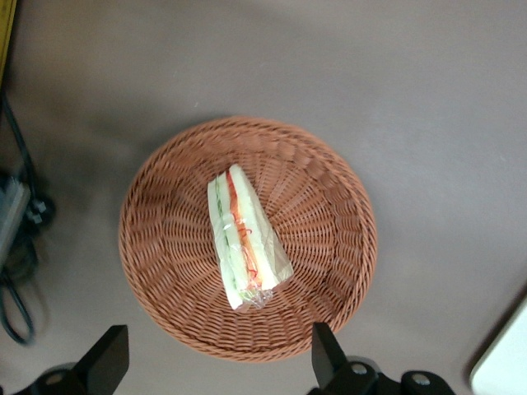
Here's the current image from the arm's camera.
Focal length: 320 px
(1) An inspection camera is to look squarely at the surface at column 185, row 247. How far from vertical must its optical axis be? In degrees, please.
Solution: 6
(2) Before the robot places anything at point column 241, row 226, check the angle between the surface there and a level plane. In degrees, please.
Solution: 44
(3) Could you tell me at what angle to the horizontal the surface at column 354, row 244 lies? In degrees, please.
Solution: 62
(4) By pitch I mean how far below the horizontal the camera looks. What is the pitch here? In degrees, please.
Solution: 78
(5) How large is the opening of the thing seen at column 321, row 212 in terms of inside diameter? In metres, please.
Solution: 0.272
